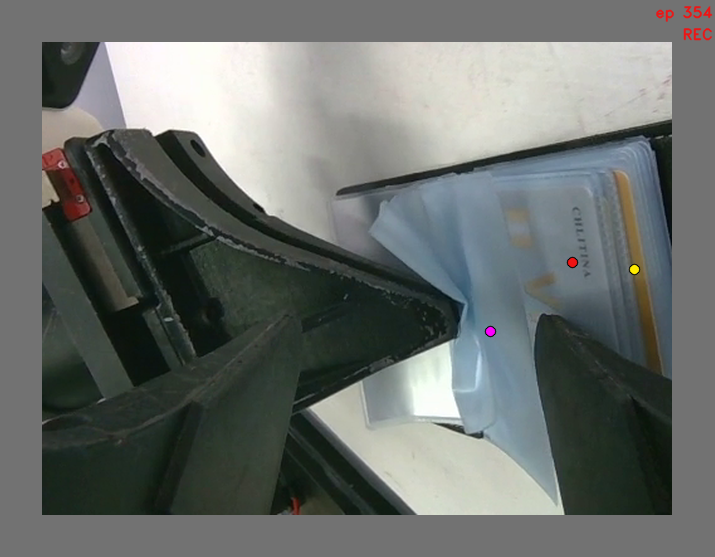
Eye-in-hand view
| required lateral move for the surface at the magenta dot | right |
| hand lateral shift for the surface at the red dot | right by 0.039 meters |
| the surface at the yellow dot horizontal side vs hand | right |
